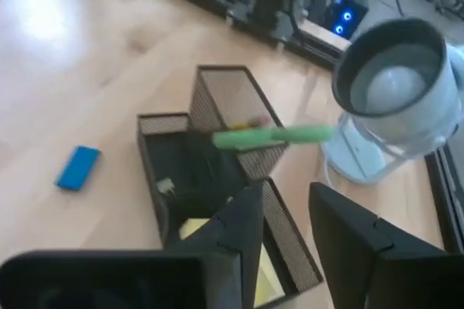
What's the distance between the gripper's fingertips and the small blue block, in cm? Answer in JSON.
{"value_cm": 22.9}
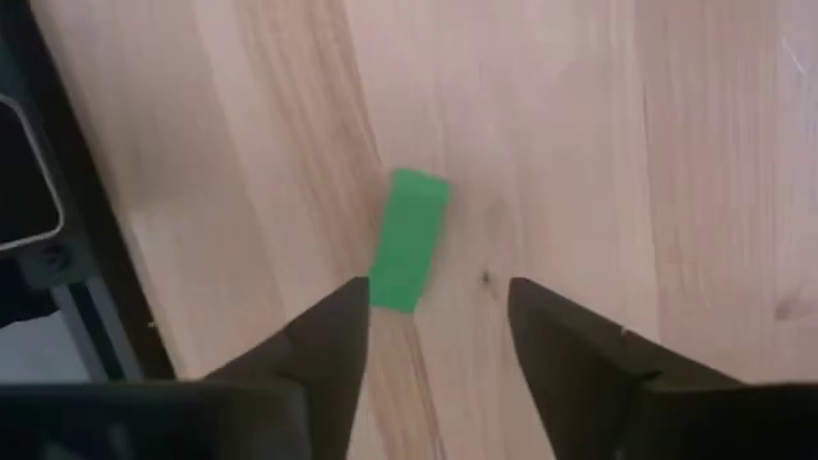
What's the distance between the gripper's fingertips and the green block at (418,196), in cm? Answer in JSON.
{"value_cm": 4.5}
